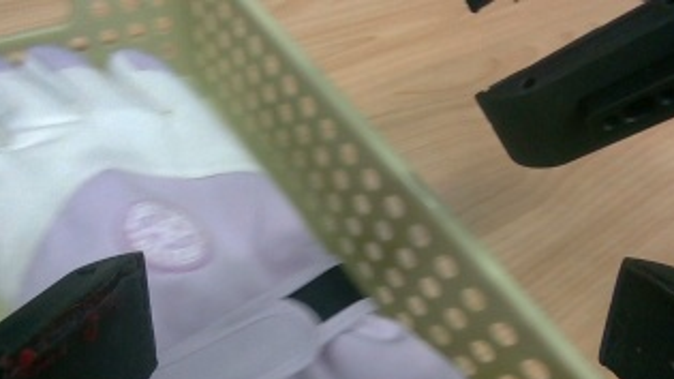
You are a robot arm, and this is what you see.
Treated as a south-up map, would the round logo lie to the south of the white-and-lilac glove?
no
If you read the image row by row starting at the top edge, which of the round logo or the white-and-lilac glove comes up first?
the white-and-lilac glove
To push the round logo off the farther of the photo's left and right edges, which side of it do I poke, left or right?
left
